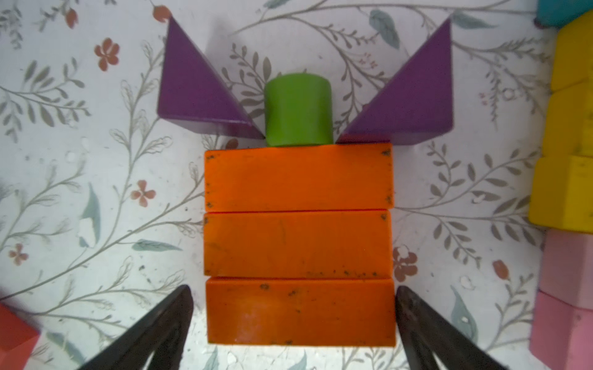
Of the lime-green cylinder at (298, 110) and pixel (83, 338), the lower depth value goes to the lime-green cylinder at (298, 110).
From the viewpoint of this photo, pixel (179, 248) is 11.7 cm away.
The estimated depth of pixel (199, 350) from the camera is 11.6 cm.
